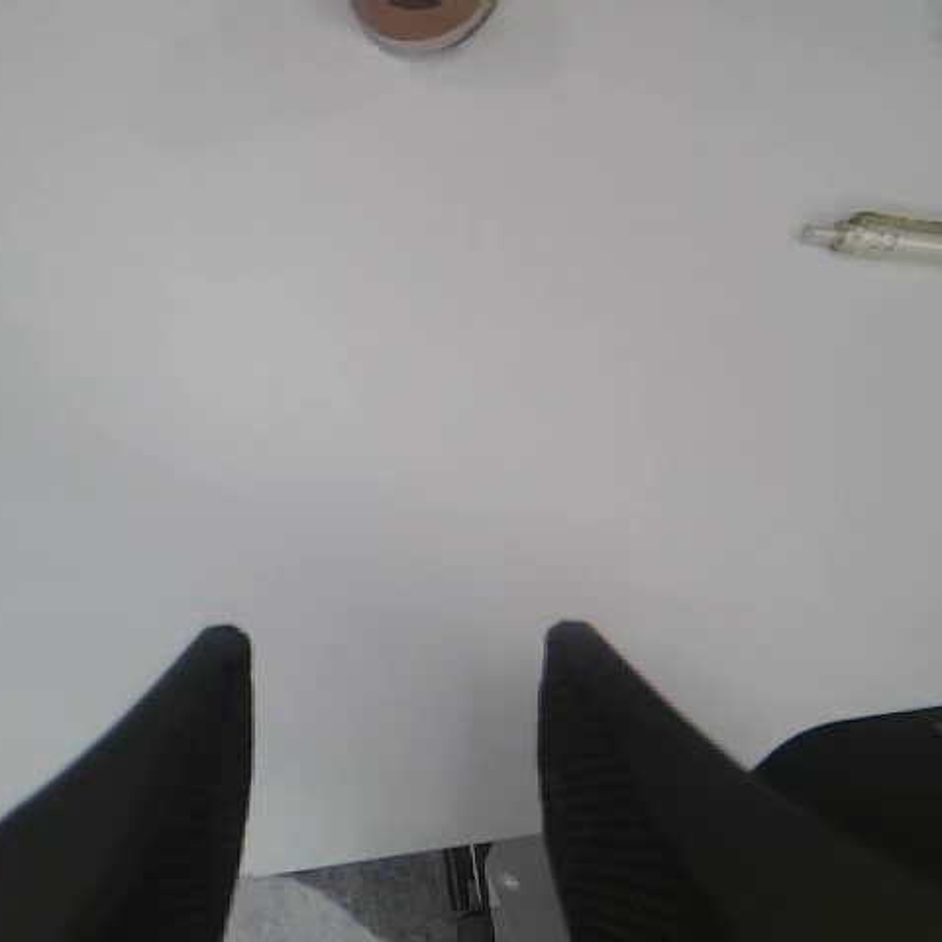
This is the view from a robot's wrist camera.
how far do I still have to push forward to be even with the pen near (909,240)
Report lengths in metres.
approx. 0.245 m
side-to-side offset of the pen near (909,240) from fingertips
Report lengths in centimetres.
right 18.2 cm
